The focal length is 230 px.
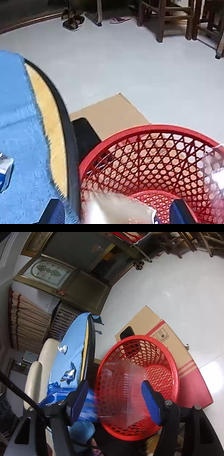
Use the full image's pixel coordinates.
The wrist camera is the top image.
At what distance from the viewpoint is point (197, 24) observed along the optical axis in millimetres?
1740

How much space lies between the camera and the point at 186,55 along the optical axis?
1.637 meters

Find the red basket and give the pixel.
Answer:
(152,151)

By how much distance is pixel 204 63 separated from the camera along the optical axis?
155.6cm

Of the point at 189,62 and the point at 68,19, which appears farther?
the point at 68,19

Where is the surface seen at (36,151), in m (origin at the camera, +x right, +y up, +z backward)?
(-0.089, -0.045, -0.249)

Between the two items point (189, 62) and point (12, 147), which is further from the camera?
point (189, 62)

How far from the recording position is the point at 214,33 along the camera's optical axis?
1.655m

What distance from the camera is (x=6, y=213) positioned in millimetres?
194

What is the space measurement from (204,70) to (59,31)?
1384 mm

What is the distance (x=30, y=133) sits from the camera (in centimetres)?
27.1

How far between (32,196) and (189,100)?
1175mm

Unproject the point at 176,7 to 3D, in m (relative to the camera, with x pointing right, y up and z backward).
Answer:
(0.569, 0.964, -1.825)

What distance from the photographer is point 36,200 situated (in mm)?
204

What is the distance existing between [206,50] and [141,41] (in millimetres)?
541

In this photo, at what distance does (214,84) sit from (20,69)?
1.288m

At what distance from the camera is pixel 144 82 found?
1386 mm

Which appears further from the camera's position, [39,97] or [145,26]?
[145,26]
